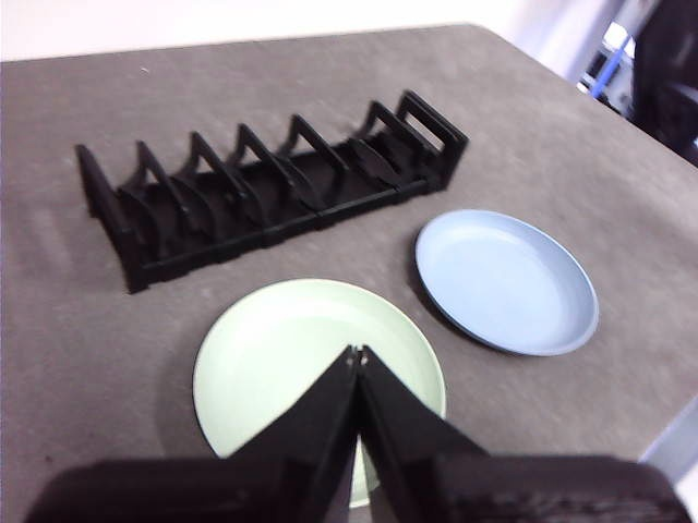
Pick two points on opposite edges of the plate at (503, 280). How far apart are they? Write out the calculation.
True size: about 20.3 cm
Edge pixels: (421, 232), (591, 334)
Size in pixels = sqrt((591 - 421)^2 + (334 - 232)^2) = 198 px
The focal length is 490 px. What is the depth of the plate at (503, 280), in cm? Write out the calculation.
Depth = focal length * true size / size in pixels = 490 * 20.3 / 198 = 50.2 cm
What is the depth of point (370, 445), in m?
0.10
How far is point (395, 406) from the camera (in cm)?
9.5
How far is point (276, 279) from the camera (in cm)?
48.7
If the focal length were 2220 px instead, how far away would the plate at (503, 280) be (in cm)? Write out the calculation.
Depth = focal length * true size / size in pixels = 2220 * 20.3 / 198 = 227.6 cm
